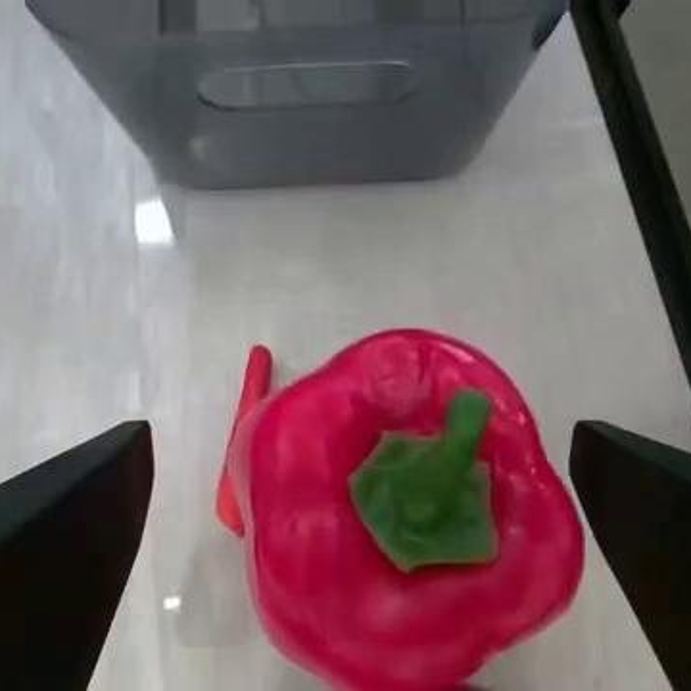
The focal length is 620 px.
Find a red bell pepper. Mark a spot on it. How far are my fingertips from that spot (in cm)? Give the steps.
Where the fingertips would meet: at (364, 461), depth ~ 11.0 cm
Red bell pepper: at (413, 503), depth ~ 11.0 cm
Forward = object depth - fingertip depth = 11.0 - 11.0 = 0.0 cm
Right of the fingertips ~ 0.9 cm
Down from the fingertips ~ 0.8 cm
Total distance = sqrt(forward**2 + right**2 + down**2) = sqrt(0.0**2 + 0.9**2 + 0.8**2) = 1.2 cm
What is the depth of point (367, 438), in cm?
12.0
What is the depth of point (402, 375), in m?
0.125
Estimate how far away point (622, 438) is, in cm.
9.6
